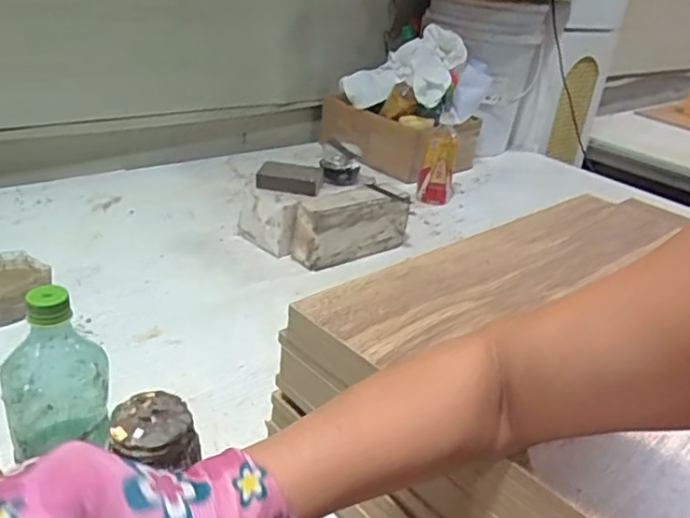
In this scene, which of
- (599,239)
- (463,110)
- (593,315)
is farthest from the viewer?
(463,110)

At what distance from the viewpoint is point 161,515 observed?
0.805ft

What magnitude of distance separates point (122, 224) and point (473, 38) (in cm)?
89.2

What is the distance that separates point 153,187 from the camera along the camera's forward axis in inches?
47.44

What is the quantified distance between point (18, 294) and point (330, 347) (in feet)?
1.469

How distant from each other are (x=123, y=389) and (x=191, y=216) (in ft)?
1.632

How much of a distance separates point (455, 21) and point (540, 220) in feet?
2.721

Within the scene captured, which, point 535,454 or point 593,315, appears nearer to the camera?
point 593,315

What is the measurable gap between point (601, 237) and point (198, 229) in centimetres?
64.0

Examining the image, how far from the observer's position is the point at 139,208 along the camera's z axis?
42.82 inches

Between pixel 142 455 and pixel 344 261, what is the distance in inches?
24.69

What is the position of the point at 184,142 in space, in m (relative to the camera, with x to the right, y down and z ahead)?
(-0.359, -0.260, 1.368)

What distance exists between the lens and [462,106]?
137.8cm

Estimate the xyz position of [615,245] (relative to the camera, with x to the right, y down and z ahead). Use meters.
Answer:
(0.323, -0.017, 0.745)

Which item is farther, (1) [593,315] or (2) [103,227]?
(2) [103,227]

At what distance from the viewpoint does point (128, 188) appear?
1166 millimetres

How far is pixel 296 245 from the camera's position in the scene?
3.156 feet

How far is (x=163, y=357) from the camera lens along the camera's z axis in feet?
2.376

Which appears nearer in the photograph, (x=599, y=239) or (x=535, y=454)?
(x=535, y=454)

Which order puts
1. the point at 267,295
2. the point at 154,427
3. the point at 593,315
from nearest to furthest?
the point at 593,315, the point at 154,427, the point at 267,295

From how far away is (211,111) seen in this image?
54.35 inches

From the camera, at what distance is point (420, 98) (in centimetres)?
133.3

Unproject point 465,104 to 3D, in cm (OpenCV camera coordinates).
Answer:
(26.8, -34.4, 137.7)
